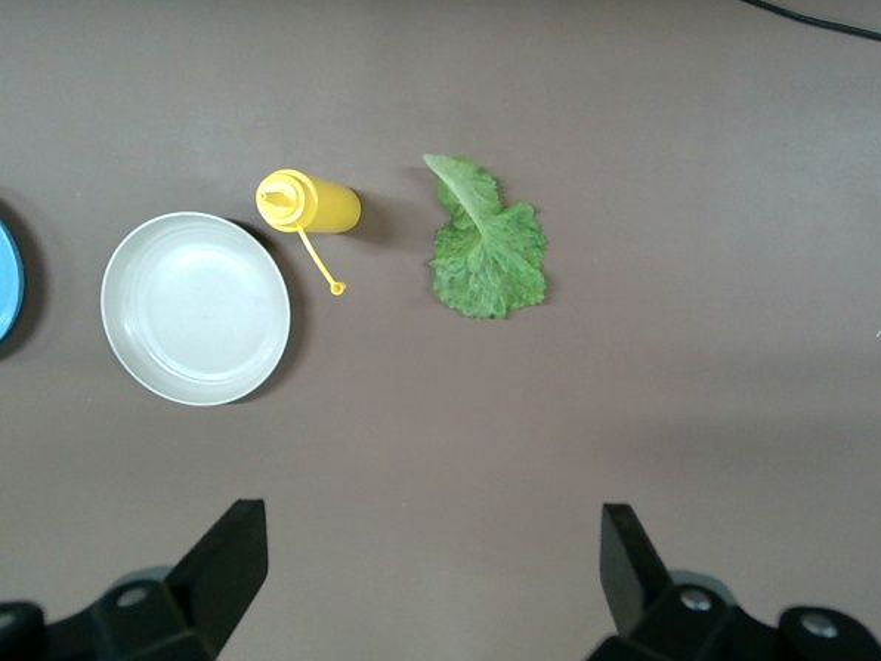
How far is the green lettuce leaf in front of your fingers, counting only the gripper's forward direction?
roughly 395 mm
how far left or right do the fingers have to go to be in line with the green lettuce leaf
28 mm to the right
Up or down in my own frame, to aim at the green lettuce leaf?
up
